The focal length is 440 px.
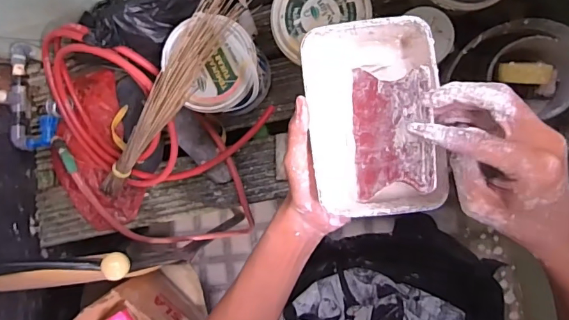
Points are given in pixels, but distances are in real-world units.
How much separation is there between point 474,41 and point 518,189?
1.812 ft

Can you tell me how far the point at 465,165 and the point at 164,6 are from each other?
729 mm

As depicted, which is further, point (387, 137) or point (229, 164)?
point (229, 164)

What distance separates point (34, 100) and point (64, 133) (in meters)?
0.14

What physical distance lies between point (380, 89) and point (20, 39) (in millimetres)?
966

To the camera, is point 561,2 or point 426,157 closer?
point 426,157

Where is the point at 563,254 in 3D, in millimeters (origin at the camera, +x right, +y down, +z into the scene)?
(208, 70, 330)

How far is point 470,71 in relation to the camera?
94.0 cm

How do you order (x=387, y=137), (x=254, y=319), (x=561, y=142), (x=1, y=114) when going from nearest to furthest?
(x=561, y=142) < (x=387, y=137) < (x=254, y=319) < (x=1, y=114)

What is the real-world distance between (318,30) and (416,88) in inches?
4.20

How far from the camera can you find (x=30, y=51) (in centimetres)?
105.6

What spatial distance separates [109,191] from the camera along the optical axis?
1.07 m

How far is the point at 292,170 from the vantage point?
40.7 cm

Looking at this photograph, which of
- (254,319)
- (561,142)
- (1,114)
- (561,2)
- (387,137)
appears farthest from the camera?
(1,114)

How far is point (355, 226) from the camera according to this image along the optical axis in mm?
1541

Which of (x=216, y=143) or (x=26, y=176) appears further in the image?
(x=26, y=176)

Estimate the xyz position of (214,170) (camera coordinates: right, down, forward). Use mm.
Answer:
(-164, 25, 1035)

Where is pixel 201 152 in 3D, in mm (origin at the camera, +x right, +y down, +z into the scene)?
(-192, -17, 1026)

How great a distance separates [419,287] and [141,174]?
30.40 inches

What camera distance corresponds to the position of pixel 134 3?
2.835ft

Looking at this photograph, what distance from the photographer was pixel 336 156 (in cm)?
42.0

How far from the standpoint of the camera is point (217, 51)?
830 mm

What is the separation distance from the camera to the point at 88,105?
110.2 cm
